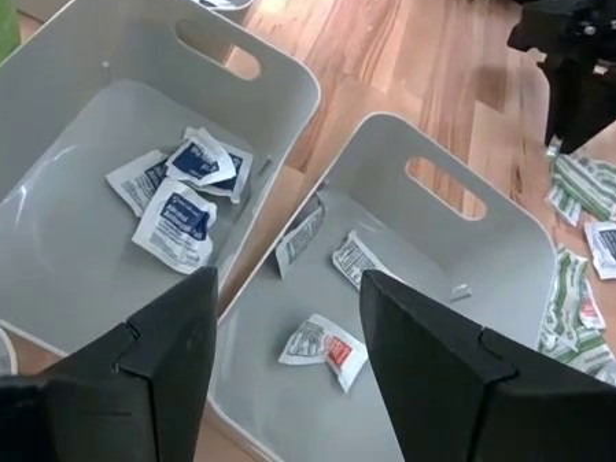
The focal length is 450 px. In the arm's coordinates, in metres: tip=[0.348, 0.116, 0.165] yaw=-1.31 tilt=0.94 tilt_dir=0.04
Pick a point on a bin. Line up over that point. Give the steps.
Bin: at (287, 409)
Spot straight below the gripper: (194, 401)
Error right in the picture: about 0.053 m
Error up in the picture: about -0.002 m
Picture right, in the arm's axes = (cos(yaw), sin(yaw)) = (cos(-1.31), sin(-1.31)) = (0.258, -0.966)
Picture up, in the arm's axes = (-sin(yaw), cos(yaw)) = (0.966, 0.258)
Move = error right * picture right + error up * picture up = 0.053 * (0.258, -0.966) + (-0.002) * (0.966, 0.258) = (0.012, -0.052) m
New position = tip + move = (0.348, 0.116) + (0.012, -0.052) = (0.360, 0.064) m
Distance to move = sqrt(0.012^2 + (-0.052)^2) = 0.053 m
Lined up before the move (within 0.02 m)? 0.053 >= 0.02, so no
